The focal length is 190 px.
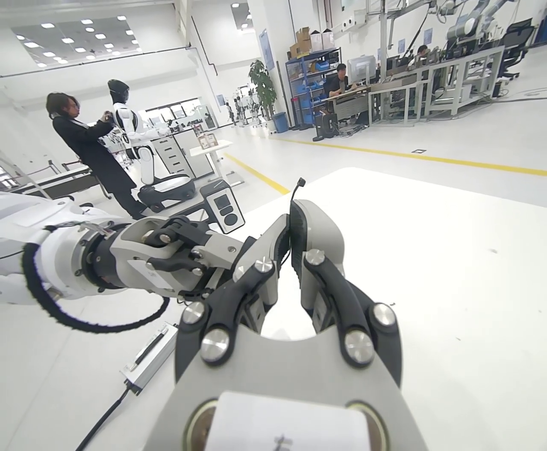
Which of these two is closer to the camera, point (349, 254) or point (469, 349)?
point (469, 349)

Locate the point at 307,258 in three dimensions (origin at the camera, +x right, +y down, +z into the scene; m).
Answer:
(0.008, 0.021, 0.086)

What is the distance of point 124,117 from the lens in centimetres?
218.1

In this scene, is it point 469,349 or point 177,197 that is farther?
point 177,197

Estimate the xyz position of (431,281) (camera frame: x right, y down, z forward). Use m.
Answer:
(0.227, 0.113, 0.305)

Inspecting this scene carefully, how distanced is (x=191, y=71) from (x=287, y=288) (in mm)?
7777

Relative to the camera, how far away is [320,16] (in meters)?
5.14

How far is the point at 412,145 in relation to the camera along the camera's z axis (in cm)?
262.1

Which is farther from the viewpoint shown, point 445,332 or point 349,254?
point 349,254

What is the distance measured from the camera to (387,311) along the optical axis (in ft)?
0.22

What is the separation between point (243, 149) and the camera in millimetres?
5015

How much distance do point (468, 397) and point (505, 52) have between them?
5.89 m

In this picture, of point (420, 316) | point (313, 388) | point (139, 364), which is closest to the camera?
point (313, 388)

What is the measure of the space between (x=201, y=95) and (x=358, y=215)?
7459 millimetres

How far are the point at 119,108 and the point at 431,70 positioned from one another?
4.51 m

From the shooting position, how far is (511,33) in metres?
3.30

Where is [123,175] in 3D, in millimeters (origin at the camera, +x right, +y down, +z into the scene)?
(-2166, -463, 2470)

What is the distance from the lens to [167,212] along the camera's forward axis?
2666 mm

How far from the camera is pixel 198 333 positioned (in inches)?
2.38

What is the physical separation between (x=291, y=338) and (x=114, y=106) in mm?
3171

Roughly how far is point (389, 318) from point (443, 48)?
4.85 meters

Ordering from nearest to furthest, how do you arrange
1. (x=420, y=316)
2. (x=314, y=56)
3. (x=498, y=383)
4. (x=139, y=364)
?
(x=498, y=383) → (x=420, y=316) → (x=139, y=364) → (x=314, y=56)

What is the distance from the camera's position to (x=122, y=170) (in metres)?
2.45
